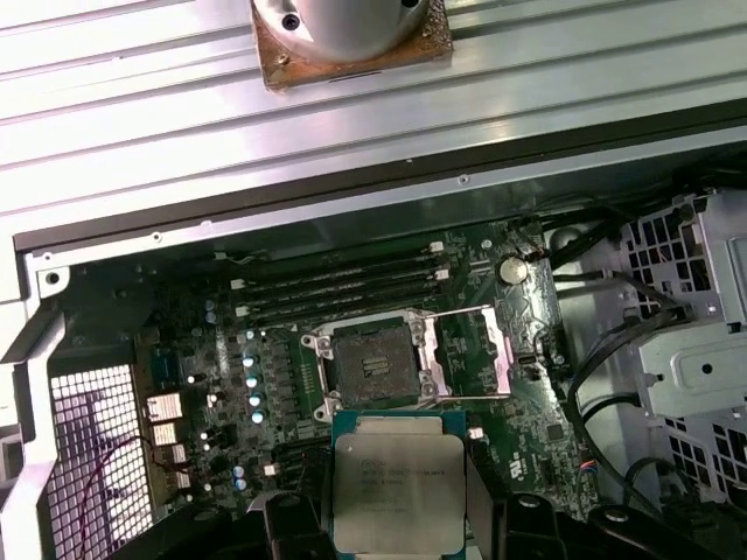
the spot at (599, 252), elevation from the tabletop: 0.000 m.
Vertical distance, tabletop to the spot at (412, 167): 0.162 m.
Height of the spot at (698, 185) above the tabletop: 0.086 m.
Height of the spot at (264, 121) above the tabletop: 0.000 m.
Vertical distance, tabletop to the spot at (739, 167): 0.101 m.
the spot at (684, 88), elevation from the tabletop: 0.017 m.
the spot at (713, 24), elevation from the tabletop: 0.018 m.
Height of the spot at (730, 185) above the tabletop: 0.096 m.
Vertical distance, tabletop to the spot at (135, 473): 0.059 m.
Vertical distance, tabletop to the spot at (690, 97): 0.018 m.
